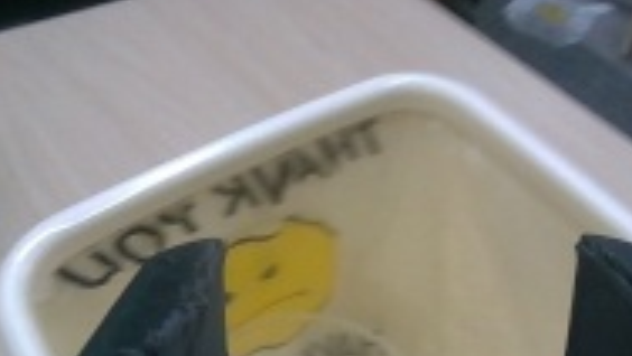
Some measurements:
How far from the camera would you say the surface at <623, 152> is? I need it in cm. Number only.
46.2
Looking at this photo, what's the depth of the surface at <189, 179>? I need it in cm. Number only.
21.0
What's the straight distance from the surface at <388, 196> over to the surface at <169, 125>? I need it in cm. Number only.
21.4
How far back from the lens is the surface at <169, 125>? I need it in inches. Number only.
17.5
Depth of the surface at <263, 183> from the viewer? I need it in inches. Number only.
9.0
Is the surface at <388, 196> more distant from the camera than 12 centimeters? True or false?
true
